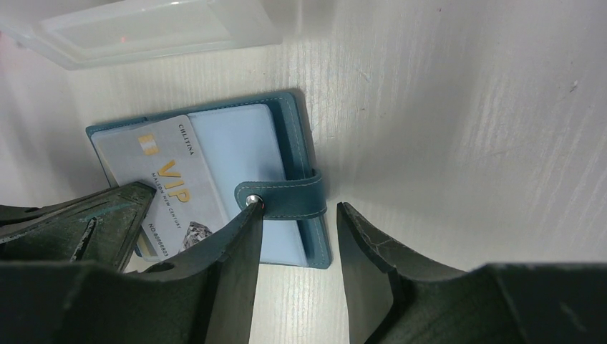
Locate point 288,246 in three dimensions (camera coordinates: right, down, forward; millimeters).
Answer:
(-8, 42, 178)

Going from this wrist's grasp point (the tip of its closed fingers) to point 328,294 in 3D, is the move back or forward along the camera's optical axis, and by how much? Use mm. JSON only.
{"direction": "forward", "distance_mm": 42}

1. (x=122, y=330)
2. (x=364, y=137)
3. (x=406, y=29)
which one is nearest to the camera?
(x=122, y=330)

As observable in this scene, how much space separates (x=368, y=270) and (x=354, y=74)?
9.1 cm

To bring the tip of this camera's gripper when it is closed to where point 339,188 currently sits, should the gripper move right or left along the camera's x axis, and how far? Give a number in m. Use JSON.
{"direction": "right", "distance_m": 0.021}

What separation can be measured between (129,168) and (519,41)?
21.0cm

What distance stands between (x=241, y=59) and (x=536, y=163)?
0.139 m

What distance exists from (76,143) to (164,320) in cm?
23.2

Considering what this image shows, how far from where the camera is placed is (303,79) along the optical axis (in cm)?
14.6

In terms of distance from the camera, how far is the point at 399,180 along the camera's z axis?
0.148m

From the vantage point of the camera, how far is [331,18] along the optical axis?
0.433 ft

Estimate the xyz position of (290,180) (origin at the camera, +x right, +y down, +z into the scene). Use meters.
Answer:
(-0.005, 0.003, 0.153)

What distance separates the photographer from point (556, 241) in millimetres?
132

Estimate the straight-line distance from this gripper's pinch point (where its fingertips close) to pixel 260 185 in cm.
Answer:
2.2

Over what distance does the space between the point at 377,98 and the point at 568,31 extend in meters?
0.068

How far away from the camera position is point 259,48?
0.486 ft

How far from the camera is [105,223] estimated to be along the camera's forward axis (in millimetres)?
178

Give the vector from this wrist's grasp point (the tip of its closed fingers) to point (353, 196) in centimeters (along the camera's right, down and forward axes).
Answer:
(2.8, -0.5, 1.1)

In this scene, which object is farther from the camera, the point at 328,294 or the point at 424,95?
the point at 328,294

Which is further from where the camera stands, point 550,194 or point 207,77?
point 207,77

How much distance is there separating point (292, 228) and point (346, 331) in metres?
0.084

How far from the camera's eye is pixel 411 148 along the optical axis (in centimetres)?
14.0

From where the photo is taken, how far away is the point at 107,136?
192mm

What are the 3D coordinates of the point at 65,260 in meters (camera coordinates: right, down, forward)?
(-0.136, 0.050, 0.176)

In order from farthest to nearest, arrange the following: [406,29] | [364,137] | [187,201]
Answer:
1. [187,201]
2. [364,137]
3. [406,29]

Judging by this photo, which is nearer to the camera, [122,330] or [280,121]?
[122,330]

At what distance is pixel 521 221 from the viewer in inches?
5.30
